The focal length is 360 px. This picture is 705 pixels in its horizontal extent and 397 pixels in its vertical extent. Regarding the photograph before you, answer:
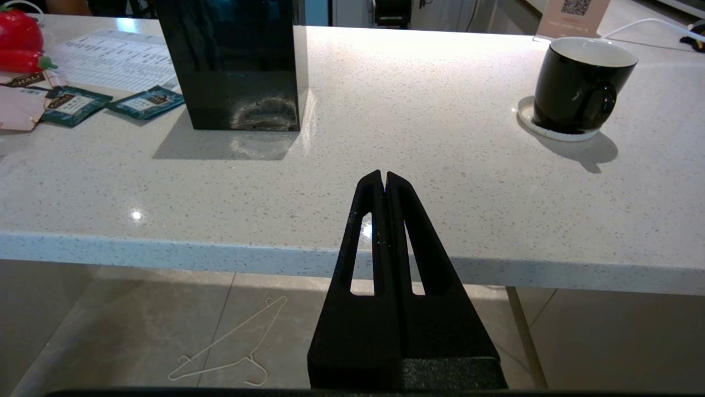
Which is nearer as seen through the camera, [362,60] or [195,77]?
[195,77]

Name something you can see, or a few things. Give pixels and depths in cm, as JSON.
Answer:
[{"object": "pale round coaster", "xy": [558, 132], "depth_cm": 42.7}]

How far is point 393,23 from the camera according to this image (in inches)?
58.86

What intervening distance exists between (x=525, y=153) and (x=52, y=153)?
1.717 ft

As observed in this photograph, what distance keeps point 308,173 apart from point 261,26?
5.73 inches

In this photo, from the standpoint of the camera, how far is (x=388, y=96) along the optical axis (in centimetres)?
51.4

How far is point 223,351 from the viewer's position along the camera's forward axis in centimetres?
109.0

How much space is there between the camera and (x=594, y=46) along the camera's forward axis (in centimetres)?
42.6

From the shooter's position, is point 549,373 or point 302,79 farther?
point 549,373

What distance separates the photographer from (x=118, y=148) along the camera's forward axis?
392mm

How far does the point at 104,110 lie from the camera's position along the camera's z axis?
17.41 inches

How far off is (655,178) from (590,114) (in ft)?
0.320

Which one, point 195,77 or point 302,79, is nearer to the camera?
point 195,77

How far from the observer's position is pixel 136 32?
25.28 inches

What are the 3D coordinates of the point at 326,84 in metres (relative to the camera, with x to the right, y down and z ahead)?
(-0.040, -0.180, 0.542)

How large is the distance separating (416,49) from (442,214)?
0.431 m

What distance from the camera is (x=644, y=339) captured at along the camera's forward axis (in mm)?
714

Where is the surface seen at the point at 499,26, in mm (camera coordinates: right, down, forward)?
(576, -694, 1394)
